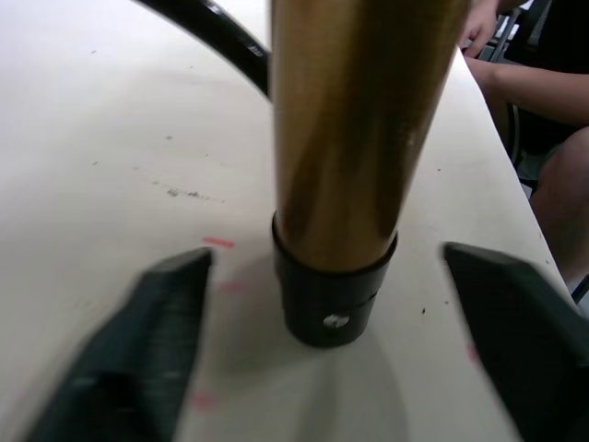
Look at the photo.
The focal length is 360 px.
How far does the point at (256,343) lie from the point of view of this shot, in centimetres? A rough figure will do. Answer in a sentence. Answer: Seen from the camera, the point at (256,343) lies at a depth of 10 cm.
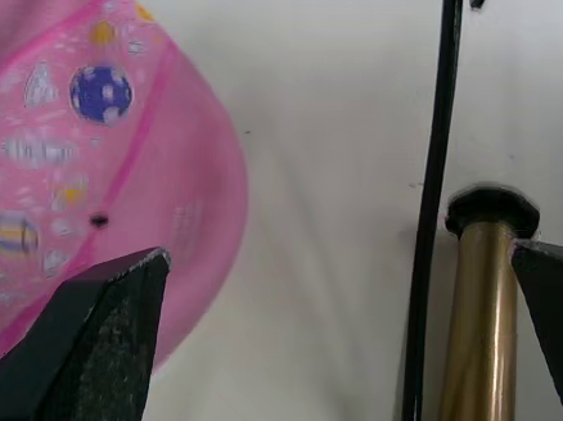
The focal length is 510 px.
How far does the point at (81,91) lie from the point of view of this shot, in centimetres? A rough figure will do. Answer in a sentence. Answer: Seen from the camera, the point at (81,91) lies at a depth of 20 cm.
